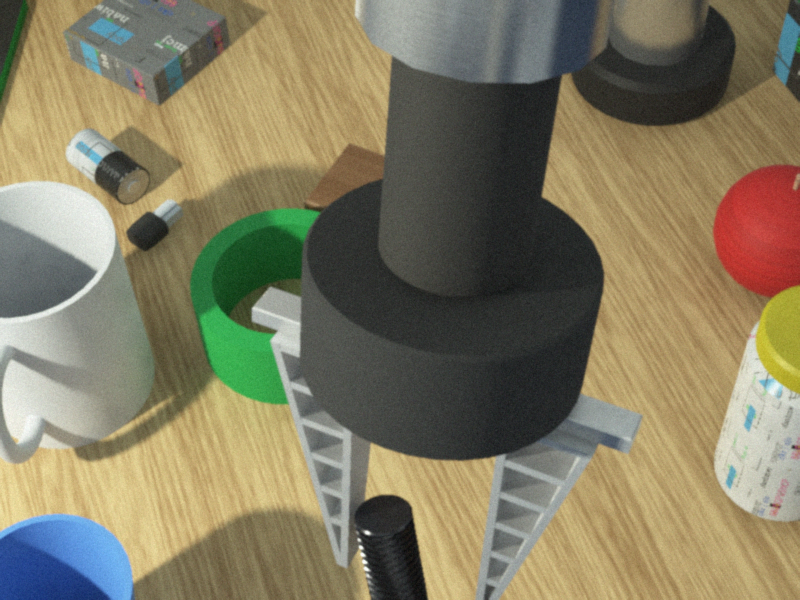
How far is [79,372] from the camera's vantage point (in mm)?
657

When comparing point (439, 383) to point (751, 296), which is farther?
point (751, 296)

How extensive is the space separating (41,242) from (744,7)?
50.1 centimetres

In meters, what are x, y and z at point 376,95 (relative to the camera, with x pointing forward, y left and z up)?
(0.862, 0.015, 0.133)

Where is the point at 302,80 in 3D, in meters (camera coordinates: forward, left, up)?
(0.873, 0.064, 0.145)

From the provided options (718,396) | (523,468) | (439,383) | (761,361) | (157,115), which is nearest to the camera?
(439,383)

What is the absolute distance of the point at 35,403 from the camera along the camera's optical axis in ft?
2.189

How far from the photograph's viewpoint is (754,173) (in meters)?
0.726

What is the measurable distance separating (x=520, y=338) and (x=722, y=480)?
1.197 ft

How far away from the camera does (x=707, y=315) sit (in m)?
0.743

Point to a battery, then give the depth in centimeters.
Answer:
(108, 166), 79.5 centimeters

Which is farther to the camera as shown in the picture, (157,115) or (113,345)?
(157,115)

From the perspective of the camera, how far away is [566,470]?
14.95 inches

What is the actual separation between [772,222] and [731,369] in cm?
8.3

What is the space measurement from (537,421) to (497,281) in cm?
4.0

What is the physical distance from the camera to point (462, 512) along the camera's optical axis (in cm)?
67.0

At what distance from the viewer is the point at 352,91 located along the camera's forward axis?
865mm

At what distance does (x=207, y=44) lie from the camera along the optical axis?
87.4cm
